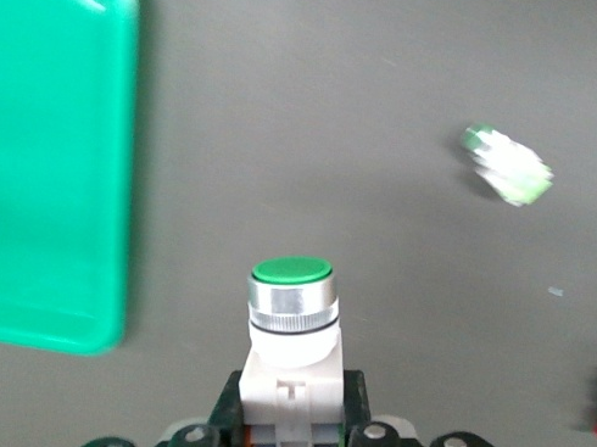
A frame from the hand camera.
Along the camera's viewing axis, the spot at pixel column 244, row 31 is 36.3 cm out.
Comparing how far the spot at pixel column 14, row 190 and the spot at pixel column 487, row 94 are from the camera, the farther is the spot at pixel column 14, row 190.
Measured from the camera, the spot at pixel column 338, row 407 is 13.5 cm away.
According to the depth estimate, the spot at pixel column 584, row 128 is 36.4 cm from the camera.
